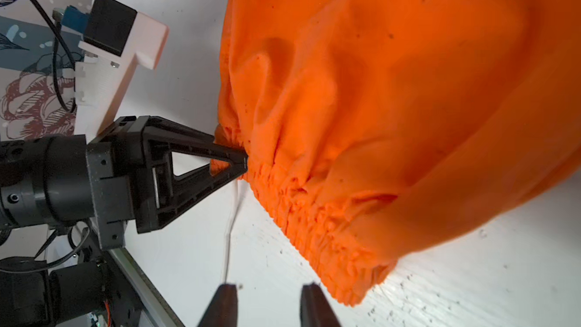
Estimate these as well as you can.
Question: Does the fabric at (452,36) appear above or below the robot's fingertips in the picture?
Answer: Above.

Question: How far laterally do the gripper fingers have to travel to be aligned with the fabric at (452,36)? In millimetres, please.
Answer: Right: 89 mm.

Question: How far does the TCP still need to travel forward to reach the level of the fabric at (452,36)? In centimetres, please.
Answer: Approximately 8.2 cm.

